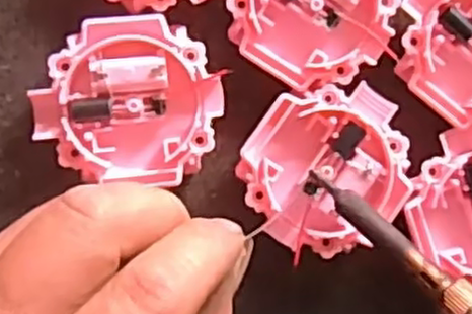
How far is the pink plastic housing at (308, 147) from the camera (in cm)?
23.6
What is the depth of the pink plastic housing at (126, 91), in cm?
23.0
